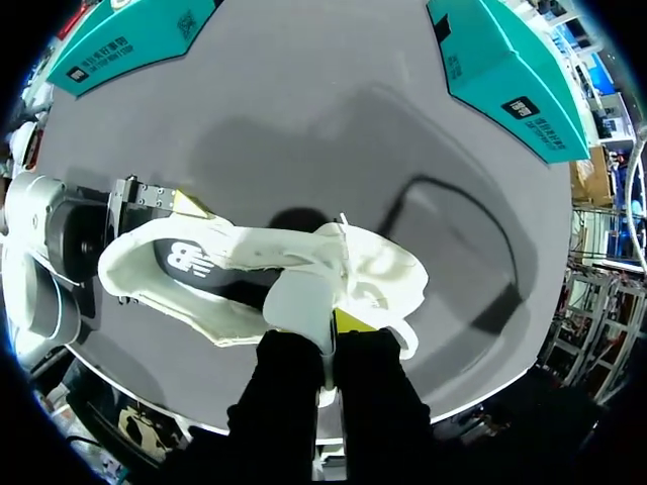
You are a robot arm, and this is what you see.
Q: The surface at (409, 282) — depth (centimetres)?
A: 18.8 cm
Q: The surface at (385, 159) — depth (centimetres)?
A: 23.0 cm
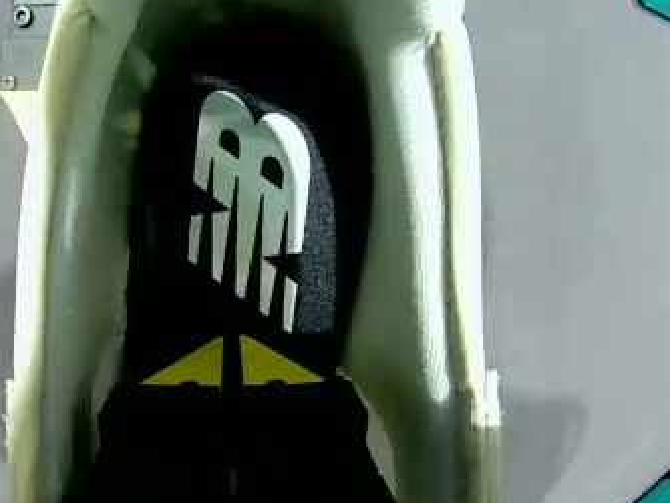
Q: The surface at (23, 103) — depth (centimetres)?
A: 7.6 cm
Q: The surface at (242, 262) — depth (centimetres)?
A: 10.4 cm
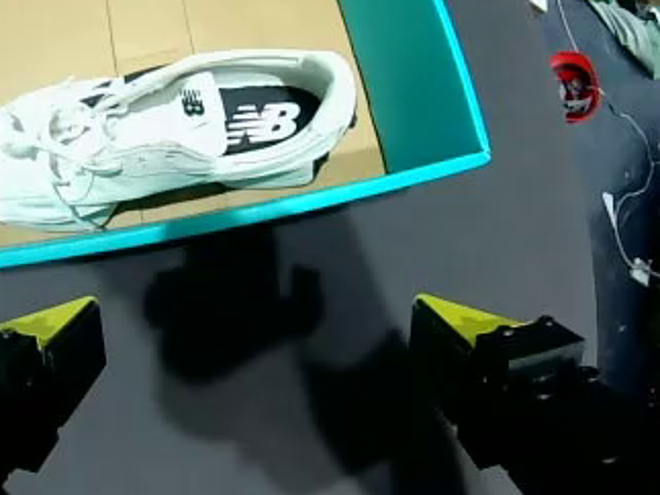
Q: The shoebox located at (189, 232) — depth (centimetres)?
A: 20.2 cm
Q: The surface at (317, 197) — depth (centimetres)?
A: 21.7 cm
